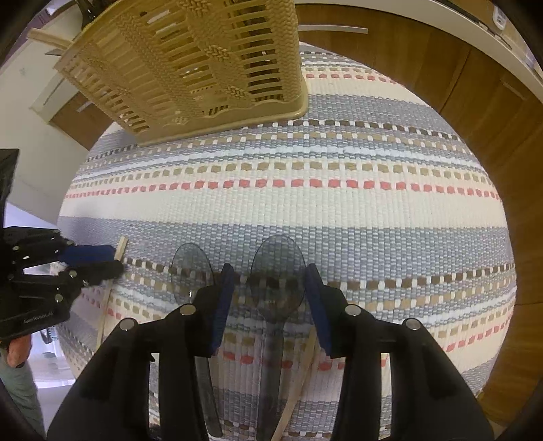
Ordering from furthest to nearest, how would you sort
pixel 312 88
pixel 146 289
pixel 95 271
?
pixel 312 88
pixel 146 289
pixel 95 271

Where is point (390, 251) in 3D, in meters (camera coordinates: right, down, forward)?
(0.081, 0.020, 0.123)

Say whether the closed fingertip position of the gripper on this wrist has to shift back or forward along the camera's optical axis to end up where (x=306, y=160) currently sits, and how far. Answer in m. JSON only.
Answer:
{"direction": "forward", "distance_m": 0.021}

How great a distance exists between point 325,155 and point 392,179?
0.055 meters

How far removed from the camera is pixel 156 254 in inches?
6.02

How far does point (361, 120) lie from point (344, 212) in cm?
8.7

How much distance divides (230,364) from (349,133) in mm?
197

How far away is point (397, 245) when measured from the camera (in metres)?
0.123

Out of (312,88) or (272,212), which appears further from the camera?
(312,88)

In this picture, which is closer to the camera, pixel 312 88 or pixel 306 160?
pixel 306 160

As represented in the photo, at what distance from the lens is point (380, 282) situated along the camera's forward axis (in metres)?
0.119

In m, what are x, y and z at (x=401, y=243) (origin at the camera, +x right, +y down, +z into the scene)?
(0.090, 0.015, 0.122)

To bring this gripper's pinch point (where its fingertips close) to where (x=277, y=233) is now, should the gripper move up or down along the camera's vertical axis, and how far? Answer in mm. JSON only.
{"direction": "up", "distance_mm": 28}

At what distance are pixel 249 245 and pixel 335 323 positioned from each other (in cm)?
8.5

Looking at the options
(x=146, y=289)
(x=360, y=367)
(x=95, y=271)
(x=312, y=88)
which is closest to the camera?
(x=360, y=367)

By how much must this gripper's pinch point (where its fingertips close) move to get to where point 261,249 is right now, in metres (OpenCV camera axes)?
(-0.007, -0.018, 0.010)

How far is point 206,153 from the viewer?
0.556ft

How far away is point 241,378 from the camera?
0.116 meters

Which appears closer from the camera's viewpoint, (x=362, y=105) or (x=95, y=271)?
(x=95, y=271)

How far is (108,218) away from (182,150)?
4.42 inches

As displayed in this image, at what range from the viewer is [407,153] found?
0.137m

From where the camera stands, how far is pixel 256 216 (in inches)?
5.74

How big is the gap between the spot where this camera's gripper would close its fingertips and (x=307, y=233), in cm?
3.8

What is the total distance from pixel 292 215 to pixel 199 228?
7.0 centimetres

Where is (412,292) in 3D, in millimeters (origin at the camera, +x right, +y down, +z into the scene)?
(96, 49, 112)

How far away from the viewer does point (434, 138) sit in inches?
5.32

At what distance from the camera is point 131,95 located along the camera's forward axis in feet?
0.389
